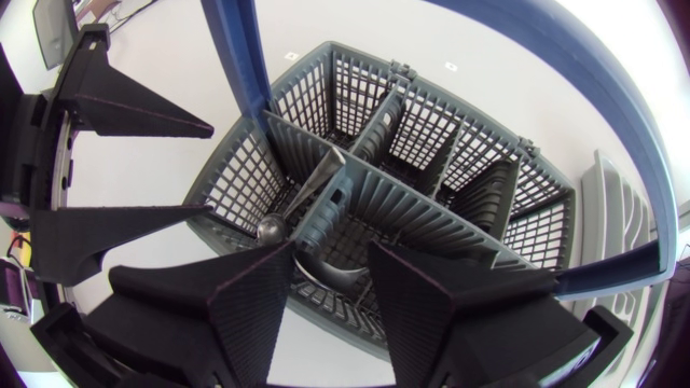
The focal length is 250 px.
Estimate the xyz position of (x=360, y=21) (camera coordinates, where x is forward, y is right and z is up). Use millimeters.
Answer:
(347, 42, 269)

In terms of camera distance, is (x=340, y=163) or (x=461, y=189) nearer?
(x=340, y=163)

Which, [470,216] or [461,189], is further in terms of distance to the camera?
[461,189]

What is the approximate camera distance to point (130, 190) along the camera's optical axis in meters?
0.240

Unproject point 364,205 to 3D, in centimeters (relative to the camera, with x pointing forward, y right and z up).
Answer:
(16.7, 2.0, -1.6)

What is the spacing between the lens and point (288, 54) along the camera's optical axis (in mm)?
313

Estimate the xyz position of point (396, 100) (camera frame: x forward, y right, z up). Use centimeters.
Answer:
(16.1, 4.3, 5.7)

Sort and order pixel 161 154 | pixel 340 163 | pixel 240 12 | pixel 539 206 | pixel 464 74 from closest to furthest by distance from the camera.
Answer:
pixel 240 12
pixel 340 163
pixel 539 206
pixel 161 154
pixel 464 74

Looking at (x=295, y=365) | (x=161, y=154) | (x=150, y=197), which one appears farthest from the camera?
(x=161, y=154)

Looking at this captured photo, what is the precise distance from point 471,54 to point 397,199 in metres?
0.352

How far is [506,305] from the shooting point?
1.50 inches

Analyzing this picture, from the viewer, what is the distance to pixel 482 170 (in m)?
0.172

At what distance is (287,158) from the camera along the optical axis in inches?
6.87

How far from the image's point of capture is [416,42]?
327 mm

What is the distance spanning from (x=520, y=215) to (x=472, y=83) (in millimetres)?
219

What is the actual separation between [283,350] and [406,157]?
21.5 centimetres

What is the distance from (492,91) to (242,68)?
35.1 centimetres

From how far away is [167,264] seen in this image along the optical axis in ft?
0.688

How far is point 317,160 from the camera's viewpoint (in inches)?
5.93

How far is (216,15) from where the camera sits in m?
0.064

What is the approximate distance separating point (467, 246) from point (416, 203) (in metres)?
0.047

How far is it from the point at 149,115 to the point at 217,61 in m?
0.291
